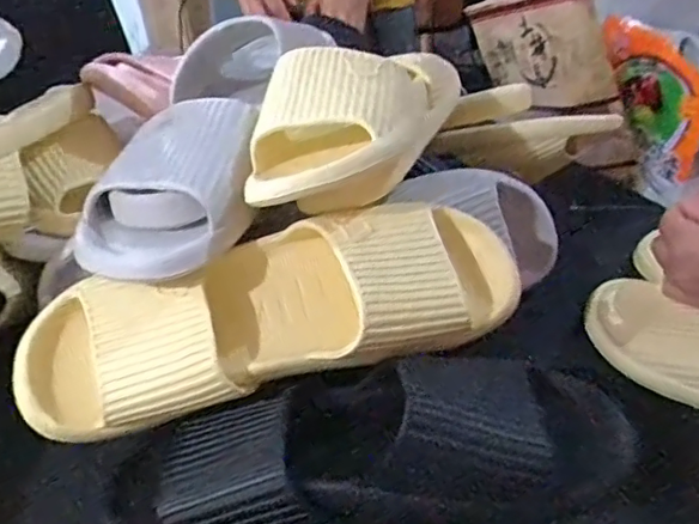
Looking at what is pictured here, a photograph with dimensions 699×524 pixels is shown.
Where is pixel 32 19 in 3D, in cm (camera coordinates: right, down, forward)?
(-60.3, -46.2, 131.3)

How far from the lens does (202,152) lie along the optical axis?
442 millimetres

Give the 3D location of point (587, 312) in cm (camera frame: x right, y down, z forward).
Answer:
(18.9, 4.1, 53.5)

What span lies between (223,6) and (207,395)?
0.928 metres

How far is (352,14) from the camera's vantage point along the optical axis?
1.046 metres

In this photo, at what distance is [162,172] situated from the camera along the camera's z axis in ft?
1.443

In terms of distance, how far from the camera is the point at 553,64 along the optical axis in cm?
73.5

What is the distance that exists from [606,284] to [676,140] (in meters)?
0.243

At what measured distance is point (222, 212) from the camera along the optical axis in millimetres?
429

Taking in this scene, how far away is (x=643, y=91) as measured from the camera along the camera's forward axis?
28.44 inches

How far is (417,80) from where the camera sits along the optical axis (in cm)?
50.8

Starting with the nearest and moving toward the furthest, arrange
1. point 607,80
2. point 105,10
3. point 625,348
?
1. point 625,348
2. point 607,80
3. point 105,10

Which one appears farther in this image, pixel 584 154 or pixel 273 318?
pixel 584 154

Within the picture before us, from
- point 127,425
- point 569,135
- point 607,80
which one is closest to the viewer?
point 127,425

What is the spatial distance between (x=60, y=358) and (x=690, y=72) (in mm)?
601

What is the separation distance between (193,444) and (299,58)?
26.4 cm

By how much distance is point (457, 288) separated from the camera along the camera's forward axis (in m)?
0.423

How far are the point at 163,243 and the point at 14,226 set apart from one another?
0.507 ft

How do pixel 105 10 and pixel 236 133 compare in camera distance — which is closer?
pixel 236 133

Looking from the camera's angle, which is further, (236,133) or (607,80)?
(607,80)

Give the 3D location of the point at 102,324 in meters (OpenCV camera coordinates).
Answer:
(-0.151, 0.038, 0.420)

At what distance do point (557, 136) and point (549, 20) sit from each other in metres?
0.183

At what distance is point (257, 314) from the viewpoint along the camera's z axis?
441mm
